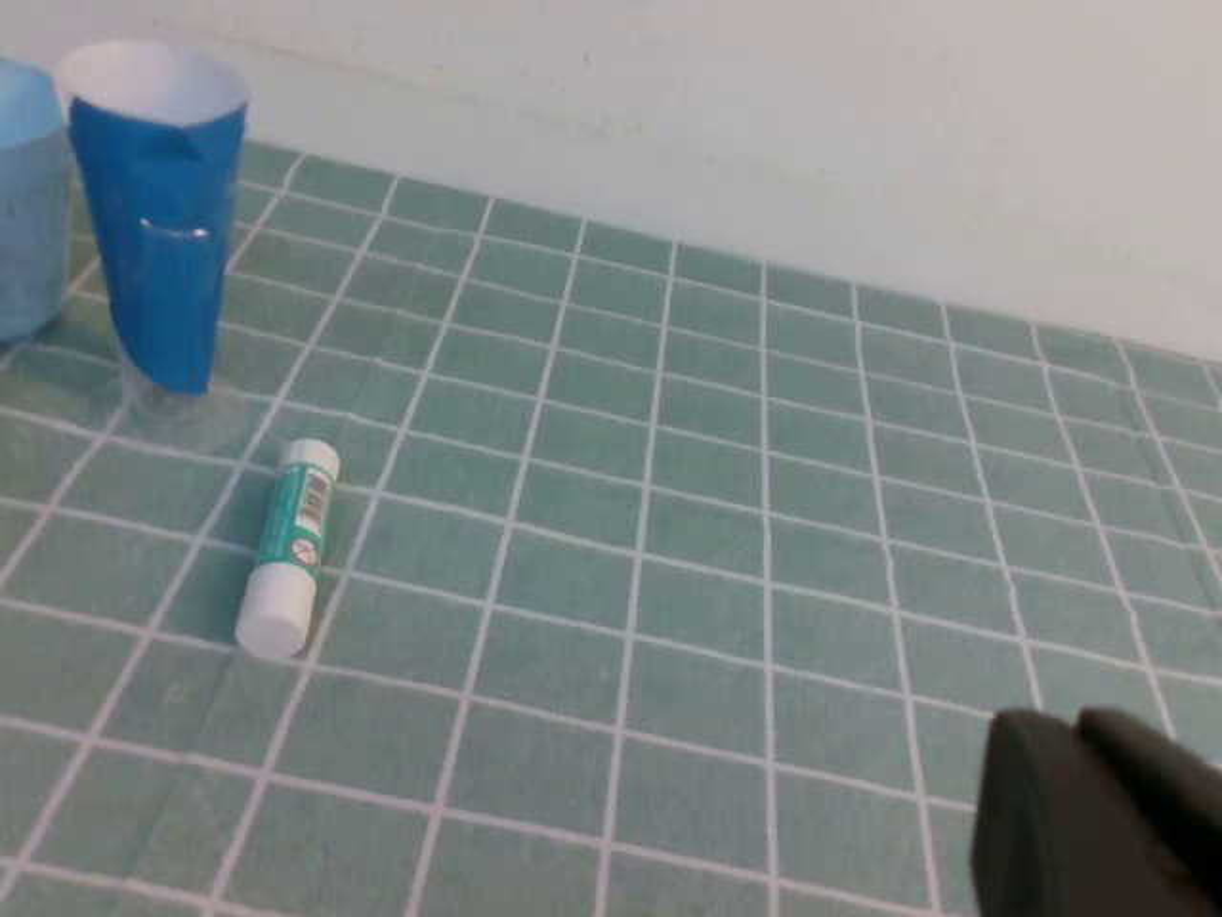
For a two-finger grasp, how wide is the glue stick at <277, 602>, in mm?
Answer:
It's about 19 millimeters across.
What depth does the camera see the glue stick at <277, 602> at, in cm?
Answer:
That's 34.5 centimeters.
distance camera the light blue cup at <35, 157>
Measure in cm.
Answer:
Its depth is about 38.5 centimeters.
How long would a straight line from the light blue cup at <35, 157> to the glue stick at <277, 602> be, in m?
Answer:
They're about 0.174 meters apart.
